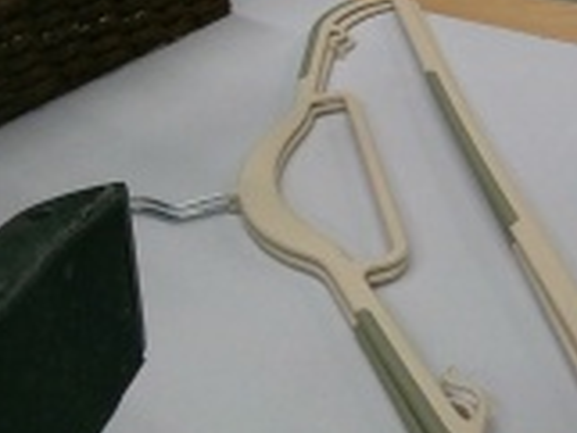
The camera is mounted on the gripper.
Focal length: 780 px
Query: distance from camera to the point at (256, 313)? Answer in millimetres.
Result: 333 millimetres
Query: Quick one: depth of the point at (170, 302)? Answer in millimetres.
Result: 351 millimetres
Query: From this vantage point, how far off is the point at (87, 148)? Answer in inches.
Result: 18.5 inches
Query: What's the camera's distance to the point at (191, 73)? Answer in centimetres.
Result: 52.4 centimetres
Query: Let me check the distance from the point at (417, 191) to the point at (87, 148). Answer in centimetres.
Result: 20.2 centimetres
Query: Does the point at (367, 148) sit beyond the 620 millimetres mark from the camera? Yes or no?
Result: No
